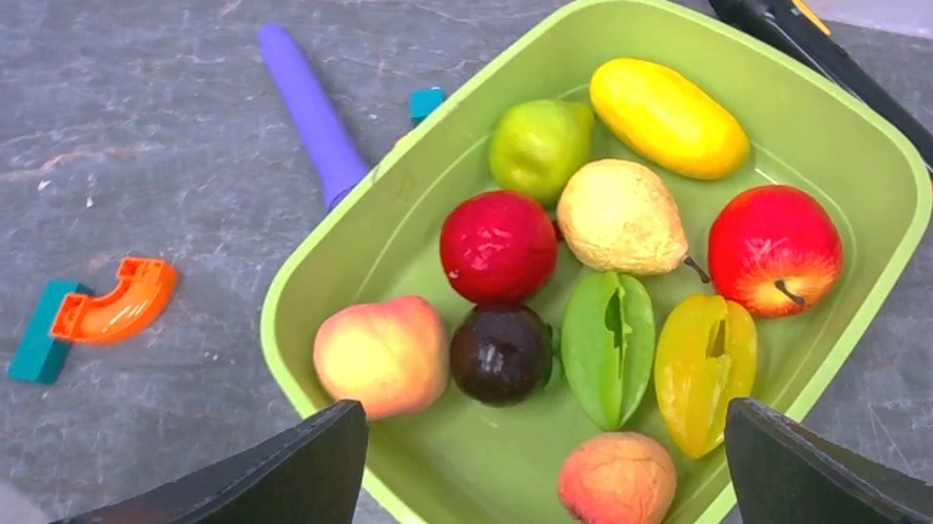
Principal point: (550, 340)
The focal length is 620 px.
the fingertips are the origin. camera axes are x right, y down, z forward. where is the pink-orange peach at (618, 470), in cm?
(3.7, 5.0, 17.2)
How would the fingertips need to move, in cm along the camera axes x right, y down, z forward, to reach the deep red apple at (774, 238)? Give x, y, z.
(12.9, -7.5, 20.2)
